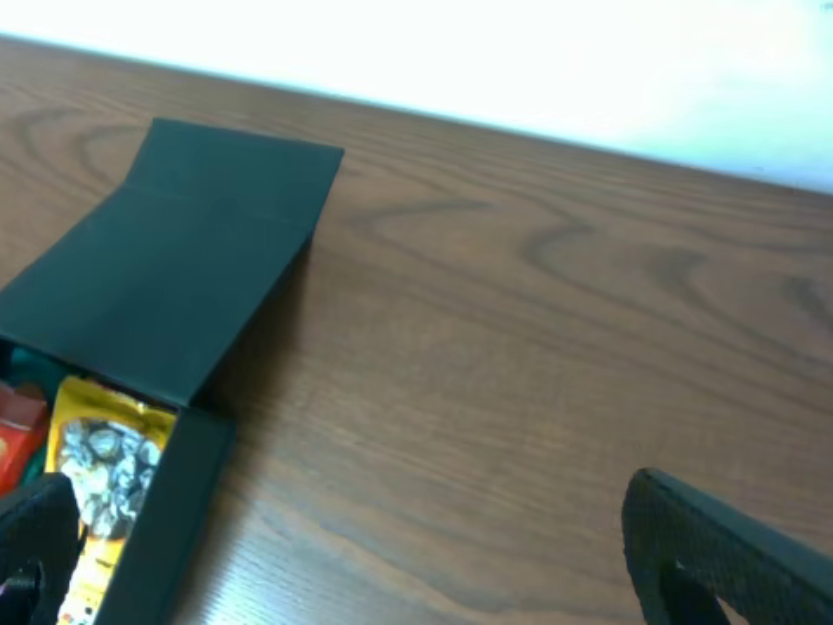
Suppose the lid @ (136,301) moved straight down the image without any sideways drift. Would it end up in the left half of the frame?
=> yes
Imagine arms parked at each side of the frame. Which arm, right or left, would need to stretch more to reach the lid?
=> right
